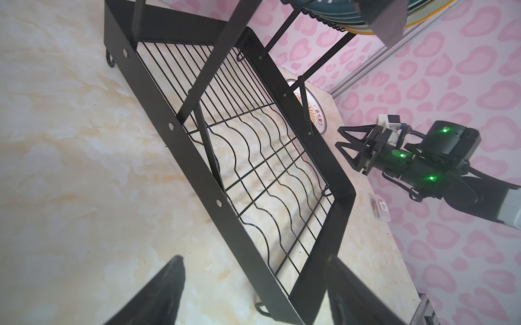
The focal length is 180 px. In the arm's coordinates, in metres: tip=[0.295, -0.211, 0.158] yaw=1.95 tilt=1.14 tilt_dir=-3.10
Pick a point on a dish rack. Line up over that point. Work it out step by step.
Dish rack: pixel (264, 174)
Going straight down, the gripper lands at: (169, 278)
Gap right in the picture ≈ 0.117 m
Gap up in the picture ≈ 0.146 m
Picture right, in the arm's axes = (cos(yaw), sin(yaw)) = (cos(1.95), sin(1.95)) = (-0.370, 0.929)
Picture up, in the arm's axes = (-sin(yaw), cos(yaw)) = (-0.929, -0.370)
Move = gap right * picture right + gap up * picture up = 0.117 * (-0.370, 0.929) + 0.146 * (-0.929, -0.370) = (-0.179, 0.055) m
Target = tip + move = (0.295, -0.211) + (-0.179, 0.055) = (0.116, -0.156) m
Distance to move = sqrt((-0.179)^2 + 0.055^2) = 0.187 m
Lined up already (within 0.02 m)? 0.187 >= 0.02, so no
